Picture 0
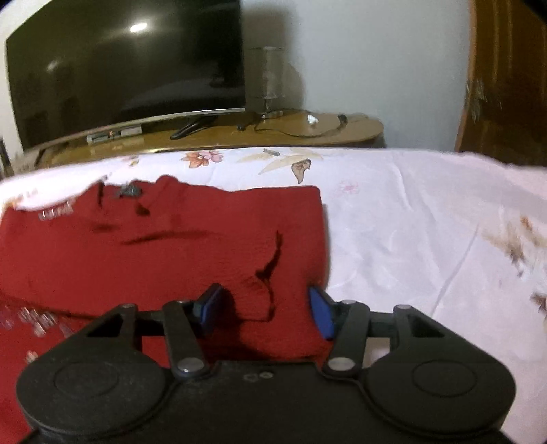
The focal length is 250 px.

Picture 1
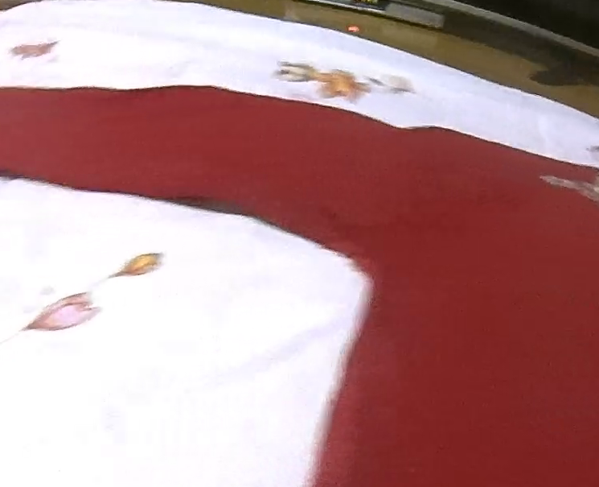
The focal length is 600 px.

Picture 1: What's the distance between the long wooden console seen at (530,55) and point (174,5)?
About 61.0 cm
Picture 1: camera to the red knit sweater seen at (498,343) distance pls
About 22.2 cm
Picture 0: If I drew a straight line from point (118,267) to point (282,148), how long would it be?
About 29.6 cm
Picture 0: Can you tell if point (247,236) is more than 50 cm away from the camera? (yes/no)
No
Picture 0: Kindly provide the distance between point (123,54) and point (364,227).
About 91.8 cm
